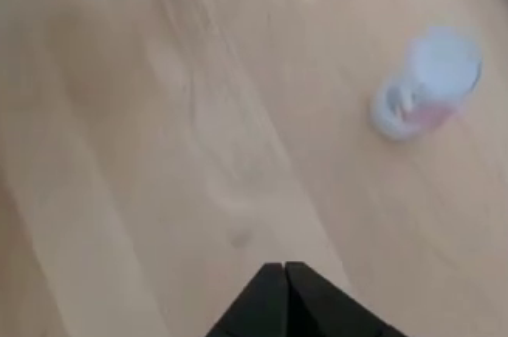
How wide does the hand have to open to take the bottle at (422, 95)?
approximately 2.9cm
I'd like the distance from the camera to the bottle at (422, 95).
approximately 21.7cm
